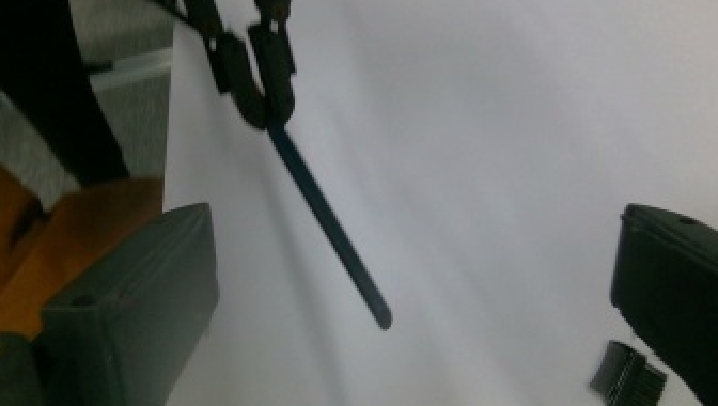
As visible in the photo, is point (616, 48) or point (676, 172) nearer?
point (676, 172)

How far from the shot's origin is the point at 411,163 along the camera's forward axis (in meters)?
0.265

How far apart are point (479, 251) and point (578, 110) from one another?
113 millimetres

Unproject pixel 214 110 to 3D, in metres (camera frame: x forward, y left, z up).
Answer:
(0.304, 0.094, 0.061)

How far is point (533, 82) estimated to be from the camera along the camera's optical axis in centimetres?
28.7

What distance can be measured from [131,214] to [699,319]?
1.326 feet

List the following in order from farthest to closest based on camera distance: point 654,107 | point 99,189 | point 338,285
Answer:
point 99,189 > point 654,107 > point 338,285

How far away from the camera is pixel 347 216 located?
0.253m

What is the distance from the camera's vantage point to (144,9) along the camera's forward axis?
1448mm

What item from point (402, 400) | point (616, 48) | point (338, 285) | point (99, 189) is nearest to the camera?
point (402, 400)

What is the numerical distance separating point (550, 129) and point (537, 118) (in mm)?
10

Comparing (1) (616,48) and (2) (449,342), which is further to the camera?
(1) (616,48)

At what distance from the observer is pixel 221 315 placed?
0.232 m

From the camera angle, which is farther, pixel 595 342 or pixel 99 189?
pixel 99 189

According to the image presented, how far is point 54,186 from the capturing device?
1.135 metres

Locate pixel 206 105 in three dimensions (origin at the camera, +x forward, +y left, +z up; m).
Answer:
(0.307, 0.100, 0.064)

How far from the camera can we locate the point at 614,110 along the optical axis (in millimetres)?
269

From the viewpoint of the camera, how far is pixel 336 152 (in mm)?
276

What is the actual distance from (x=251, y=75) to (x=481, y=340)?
0.503 feet

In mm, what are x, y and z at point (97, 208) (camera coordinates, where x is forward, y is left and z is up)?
(389, 217, -4)

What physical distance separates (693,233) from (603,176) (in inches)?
7.40

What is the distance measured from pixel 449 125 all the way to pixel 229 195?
0.445 ft

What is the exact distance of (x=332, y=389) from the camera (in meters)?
0.208
